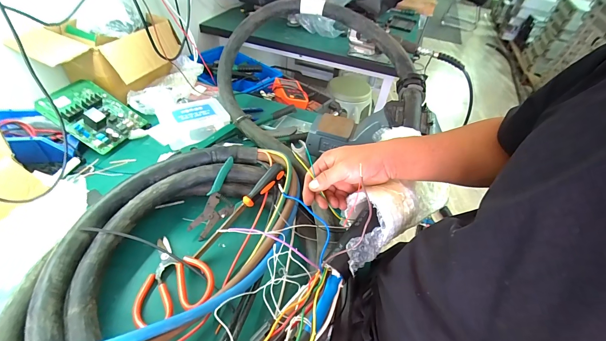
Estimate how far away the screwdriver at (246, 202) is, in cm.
55.0
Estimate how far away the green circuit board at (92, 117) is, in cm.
71.3
